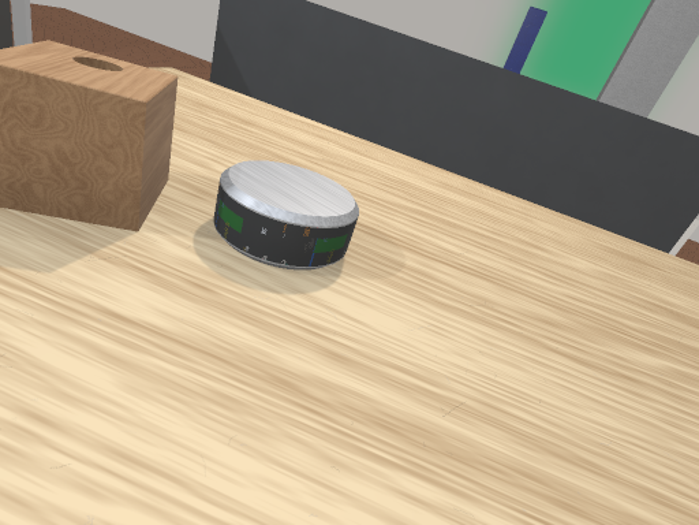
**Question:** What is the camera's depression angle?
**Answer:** roughly 28°

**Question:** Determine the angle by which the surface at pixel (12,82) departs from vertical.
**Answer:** roughly 0°

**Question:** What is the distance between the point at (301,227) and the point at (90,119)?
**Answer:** roughly 10.9 centimetres

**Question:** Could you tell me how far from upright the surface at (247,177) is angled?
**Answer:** roughly 90°

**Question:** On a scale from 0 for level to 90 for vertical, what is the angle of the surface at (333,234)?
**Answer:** roughly 90°

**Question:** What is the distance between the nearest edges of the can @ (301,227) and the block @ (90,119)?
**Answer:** roughly 3.6 centimetres

